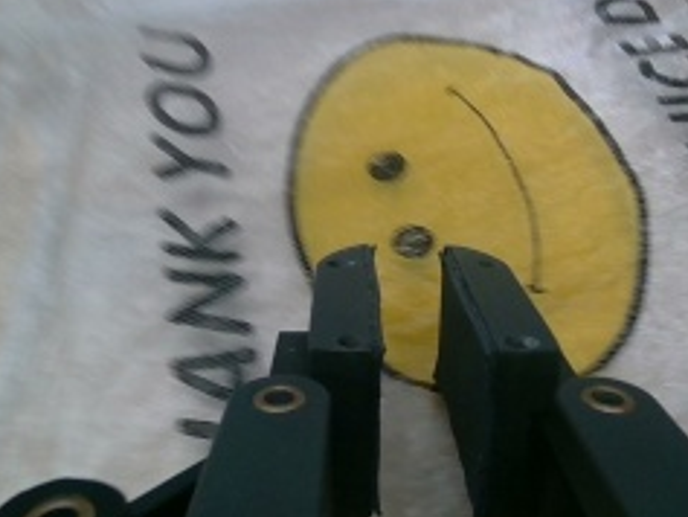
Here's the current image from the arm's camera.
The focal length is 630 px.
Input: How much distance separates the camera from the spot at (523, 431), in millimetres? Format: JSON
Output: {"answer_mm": 73}
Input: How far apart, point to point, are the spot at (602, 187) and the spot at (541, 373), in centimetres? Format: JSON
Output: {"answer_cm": 6.2}
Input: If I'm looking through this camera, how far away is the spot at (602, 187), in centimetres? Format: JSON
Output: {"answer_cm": 12.0}
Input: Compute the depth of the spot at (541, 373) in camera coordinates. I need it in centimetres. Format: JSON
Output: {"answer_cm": 7.2}
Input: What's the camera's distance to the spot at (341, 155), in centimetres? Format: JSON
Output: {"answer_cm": 14.1}
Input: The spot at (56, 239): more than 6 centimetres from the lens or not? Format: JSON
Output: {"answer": true}
